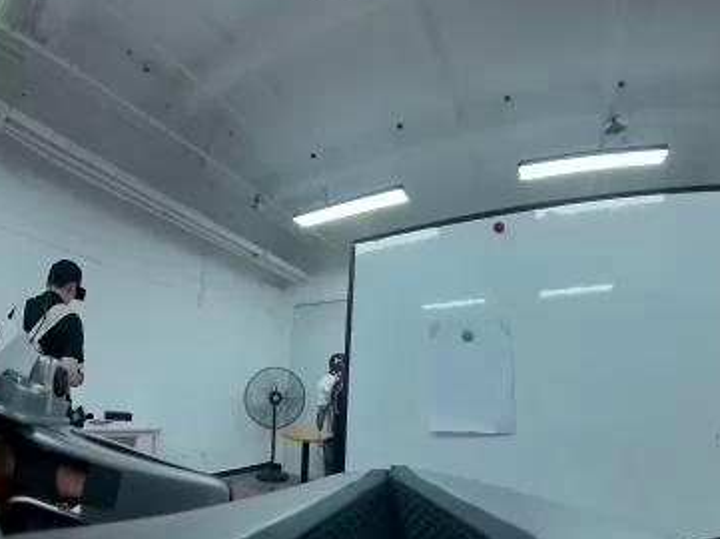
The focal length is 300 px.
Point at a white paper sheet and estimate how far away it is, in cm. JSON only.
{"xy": [471, 350], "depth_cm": 73.7}
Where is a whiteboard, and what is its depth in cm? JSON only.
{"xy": [631, 304], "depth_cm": 58.9}
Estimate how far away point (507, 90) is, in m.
2.216
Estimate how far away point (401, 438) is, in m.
0.759
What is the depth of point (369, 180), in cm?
345.3
